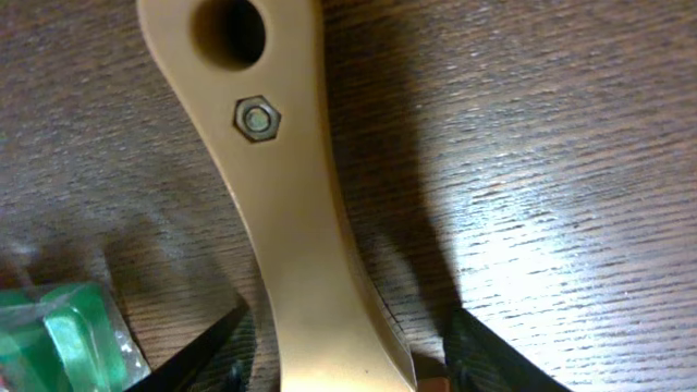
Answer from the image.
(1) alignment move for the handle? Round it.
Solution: Left: 1 centimetre / up: 6 centimetres
